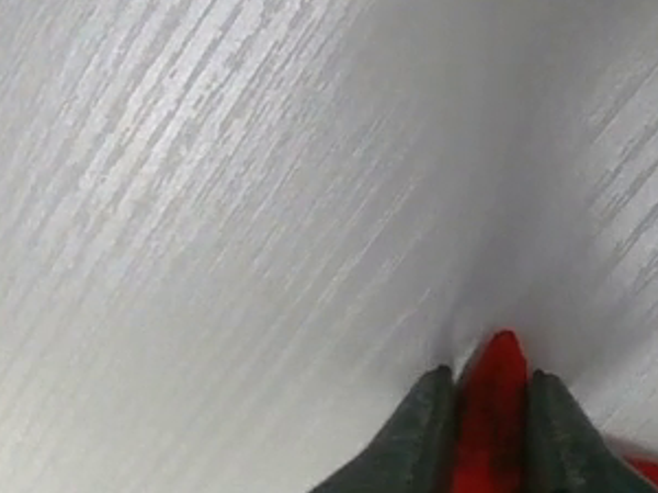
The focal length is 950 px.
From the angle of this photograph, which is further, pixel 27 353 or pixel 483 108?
pixel 27 353

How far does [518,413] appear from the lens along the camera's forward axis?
14.2 cm

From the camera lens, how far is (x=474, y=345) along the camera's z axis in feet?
0.479

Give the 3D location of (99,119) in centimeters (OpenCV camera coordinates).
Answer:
(-3.1, -1.8, 14.0)

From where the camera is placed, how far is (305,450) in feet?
0.519

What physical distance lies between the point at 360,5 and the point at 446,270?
0.132 ft

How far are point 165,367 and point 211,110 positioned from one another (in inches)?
1.69

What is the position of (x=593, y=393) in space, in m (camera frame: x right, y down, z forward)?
(0.042, 0.024, 0.147)

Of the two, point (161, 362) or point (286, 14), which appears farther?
point (161, 362)

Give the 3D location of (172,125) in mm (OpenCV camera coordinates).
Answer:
(-21, -17, 138)

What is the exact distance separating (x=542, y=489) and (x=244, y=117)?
2.62 inches

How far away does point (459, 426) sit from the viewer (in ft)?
0.466

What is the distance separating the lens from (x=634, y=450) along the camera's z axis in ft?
0.493

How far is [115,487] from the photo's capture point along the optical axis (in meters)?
0.167

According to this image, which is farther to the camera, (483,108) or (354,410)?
(354,410)

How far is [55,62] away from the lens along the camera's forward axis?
137 millimetres

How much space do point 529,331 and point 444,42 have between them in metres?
0.046

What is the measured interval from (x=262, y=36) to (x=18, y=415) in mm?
76

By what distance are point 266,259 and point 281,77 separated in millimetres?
28

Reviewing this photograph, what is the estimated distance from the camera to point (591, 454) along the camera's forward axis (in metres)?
0.103

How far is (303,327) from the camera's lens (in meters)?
0.149
